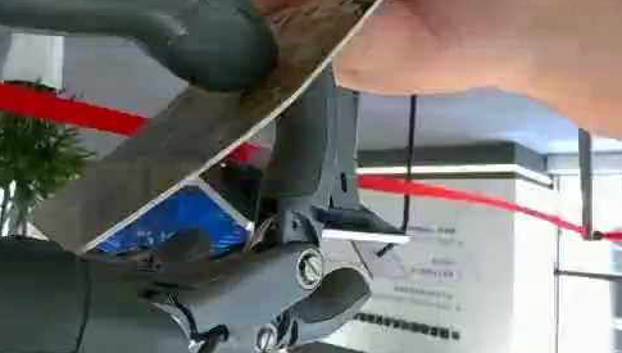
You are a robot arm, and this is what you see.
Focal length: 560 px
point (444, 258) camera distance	475 centimetres.
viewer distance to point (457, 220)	476 centimetres.
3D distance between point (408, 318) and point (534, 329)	94 centimetres.
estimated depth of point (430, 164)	513 centimetres.
